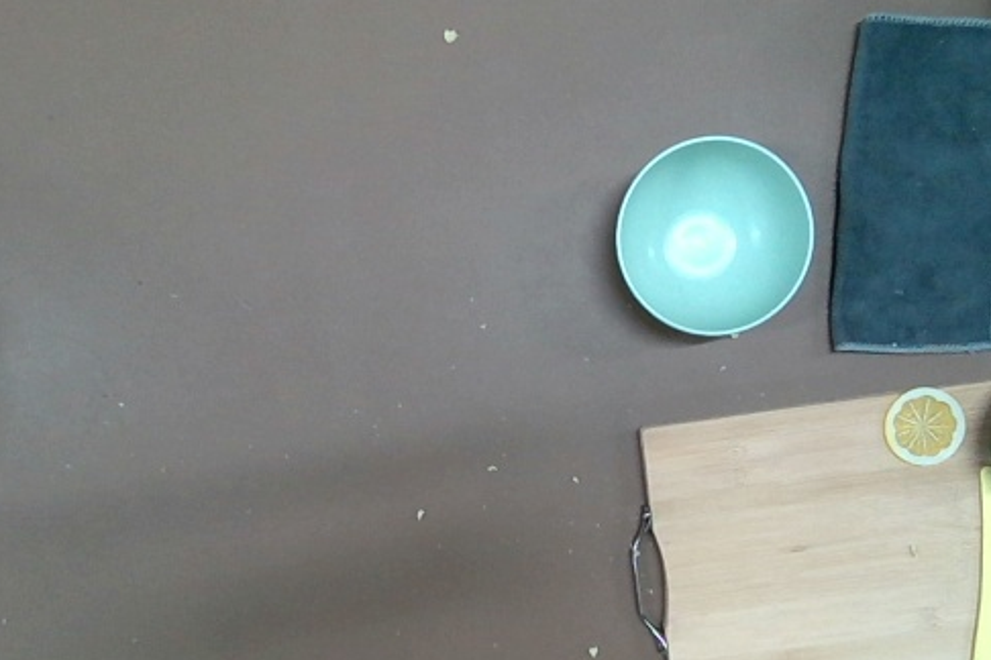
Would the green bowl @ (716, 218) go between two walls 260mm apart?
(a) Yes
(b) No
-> (a) Yes
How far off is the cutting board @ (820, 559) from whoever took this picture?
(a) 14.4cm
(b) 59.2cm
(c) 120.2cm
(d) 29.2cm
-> (b) 59.2cm
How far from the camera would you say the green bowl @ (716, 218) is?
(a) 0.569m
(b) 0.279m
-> (a) 0.569m
